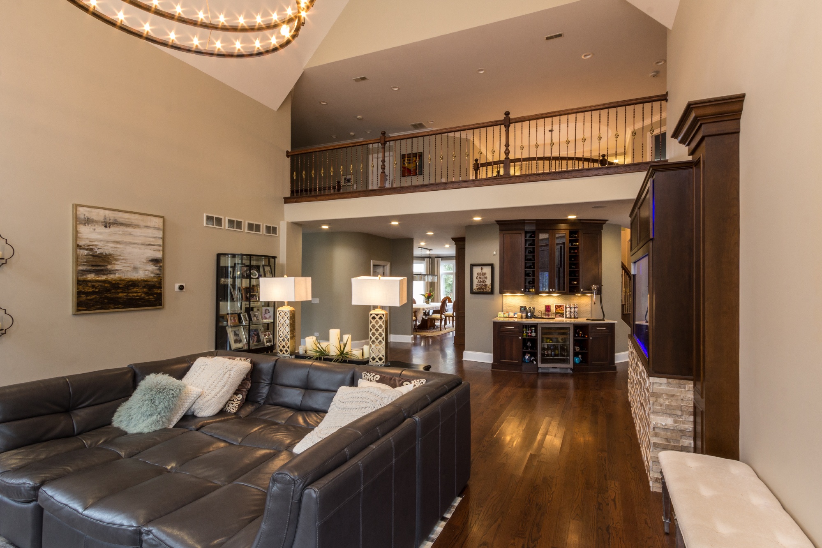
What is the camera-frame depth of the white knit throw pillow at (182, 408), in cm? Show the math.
Edge pixels: (193, 386), (171, 427)
Real size across the view ≈ 34.2 cm
Size in the image = √((193 - 171)² + (427 - 386)²) = 47 px
Focal length ≈ 410 px
Depth = focal length · real size / size in the image = 410 · 34.2 / 47 = 298.3 cm
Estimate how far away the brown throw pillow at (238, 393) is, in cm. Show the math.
Edge pixels: (250, 372), (224, 410)
Real size across the view ≈ 37.2 cm
Size in the image = √((250 - 224)² + (410 - 372)²) = 46 px
Depth = focal length · real size / size in the image = 410 · 37.2 / 46 = 331.6 cm
